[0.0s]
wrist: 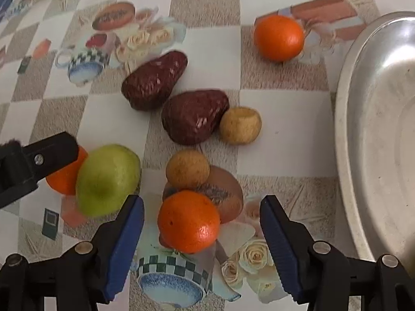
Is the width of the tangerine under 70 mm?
Yes

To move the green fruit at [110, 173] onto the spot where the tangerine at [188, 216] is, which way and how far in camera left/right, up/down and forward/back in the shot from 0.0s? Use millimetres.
right: 46, down: 20 and back: 13

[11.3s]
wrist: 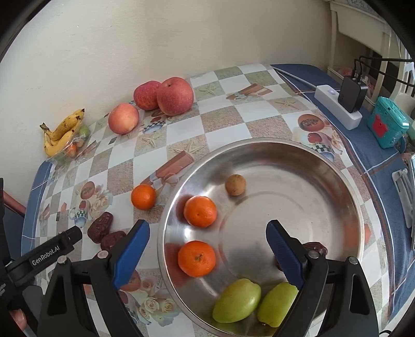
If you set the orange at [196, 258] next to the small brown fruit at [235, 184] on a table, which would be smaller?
small brown fruit

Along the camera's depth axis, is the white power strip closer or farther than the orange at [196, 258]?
farther

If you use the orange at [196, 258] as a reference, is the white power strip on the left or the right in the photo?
right

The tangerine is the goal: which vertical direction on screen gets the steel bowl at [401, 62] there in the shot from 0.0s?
down

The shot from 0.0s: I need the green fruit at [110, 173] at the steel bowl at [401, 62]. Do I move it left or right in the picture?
right

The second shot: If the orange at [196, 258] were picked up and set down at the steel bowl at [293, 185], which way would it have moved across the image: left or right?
right

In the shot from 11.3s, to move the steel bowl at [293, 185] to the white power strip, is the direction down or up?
up

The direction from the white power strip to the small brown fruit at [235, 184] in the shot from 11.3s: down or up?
down

